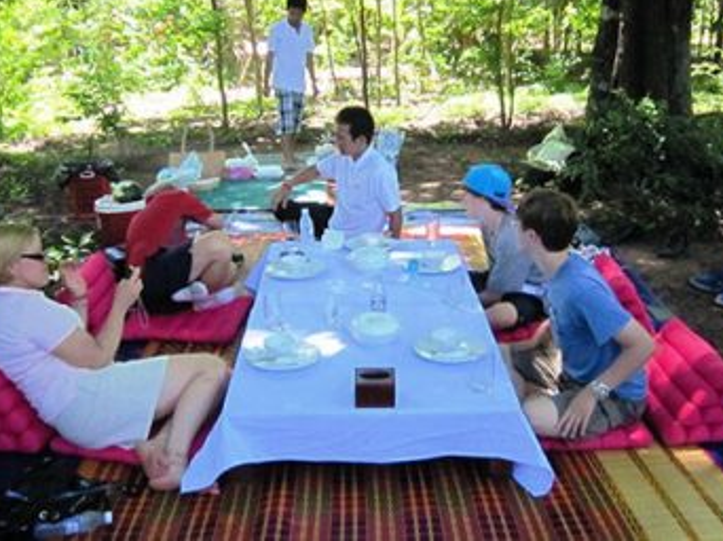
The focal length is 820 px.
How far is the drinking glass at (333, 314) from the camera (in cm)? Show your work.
Edges: (333, 294), (331, 329)
Physical span ≈ 15.0 cm
Span in pixels = √((333 - 331)² + (329 - 294)²) = 35 px
Depth = focal length · physical span / span in pixels = 820 · 15.0 / 35 = 351.4 cm
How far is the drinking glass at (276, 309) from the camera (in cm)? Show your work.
Edges: (272, 292), (280, 331)
Physical span ≈ 17.4 cm
Span in pixels = √((280 - 272)² + (331 - 292)²) = 40 px
Depth = focal length · physical span / span in pixels = 820 · 17.4 / 40 = 356.7 cm
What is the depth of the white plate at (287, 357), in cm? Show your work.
Edges: (247, 361), (319, 354)
Physical span ≈ 27.1 cm
Span in pixels = √((319 - 247)² + (361 - 354)²) = 72 px
Depth = focal length · physical span / span in pixels = 820 · 27.1 / 72 = 308.6 cm
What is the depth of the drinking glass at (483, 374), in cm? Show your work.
Edges: (486, 355), (486, 394)
Physical span ≈ 14.4 cm
Span in pixels = 394 - 355 = 39 px
Depth = focal length · physical span / span in pixels = 820 · 14.4 / 39 = 302.8 cm
